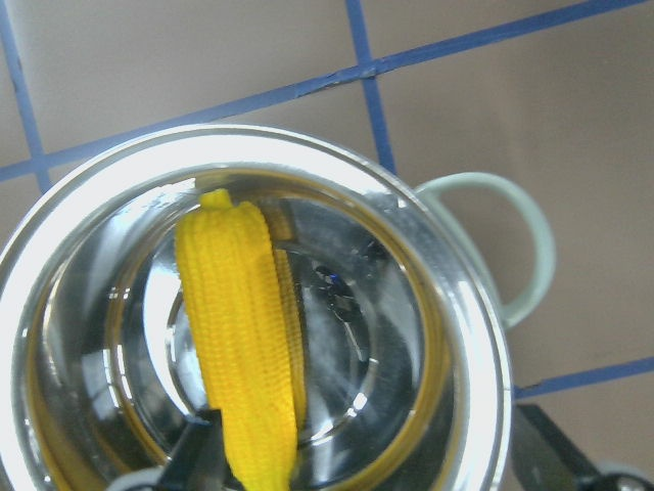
> So how far away from us is the surface at (601, 34) in this picture?
30.0cm
> Can you tell if the surface at (422, 340) is more than 50cm away from the camera? Yes or no?
no
> Camera-to-surface at (41, 142) range?
33.3cm
> What is the distance between the camera and the surface at (138, 358)?
28.9cm
